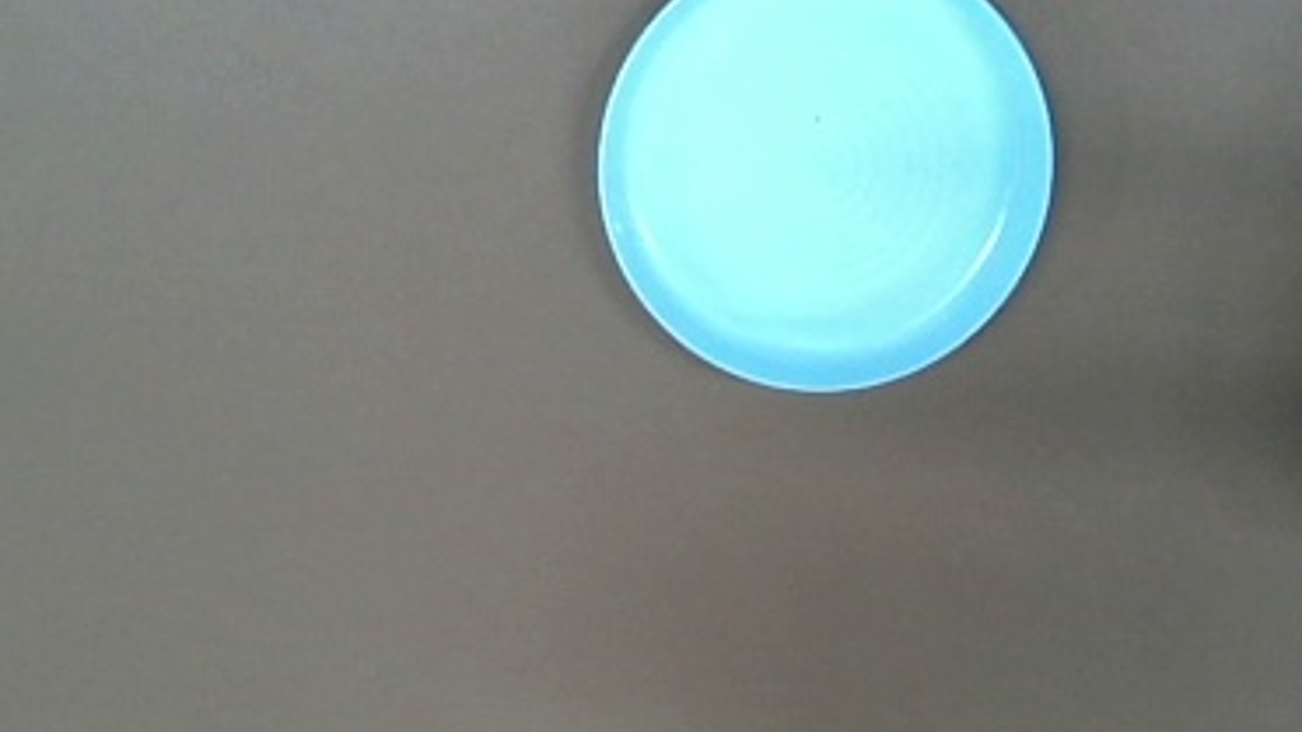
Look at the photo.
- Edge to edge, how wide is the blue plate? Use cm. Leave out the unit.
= 18.5
